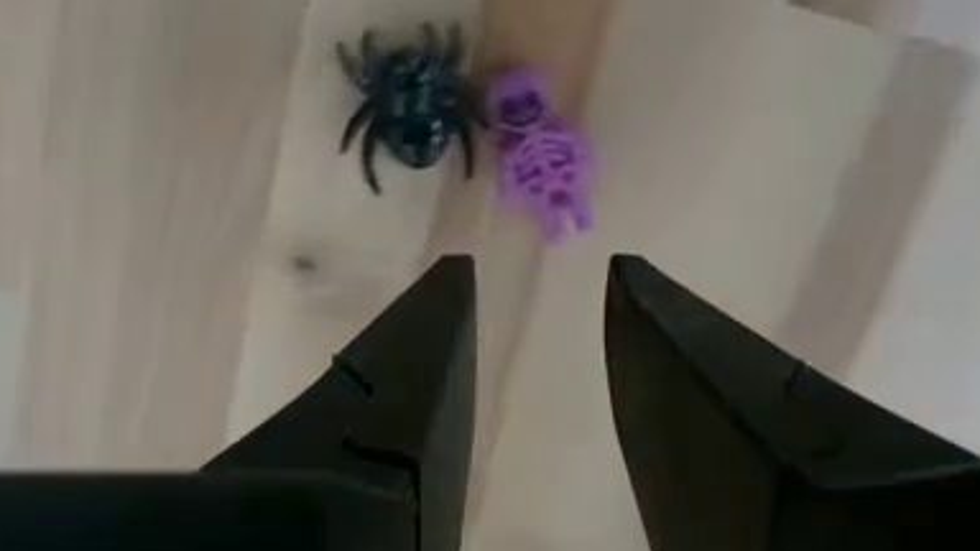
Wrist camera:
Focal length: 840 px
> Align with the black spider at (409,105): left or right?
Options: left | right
left
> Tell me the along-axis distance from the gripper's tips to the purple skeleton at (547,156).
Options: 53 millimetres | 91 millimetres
53 millimetres
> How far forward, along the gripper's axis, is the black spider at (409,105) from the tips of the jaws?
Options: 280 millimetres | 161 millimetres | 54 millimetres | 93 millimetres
54 millimetres
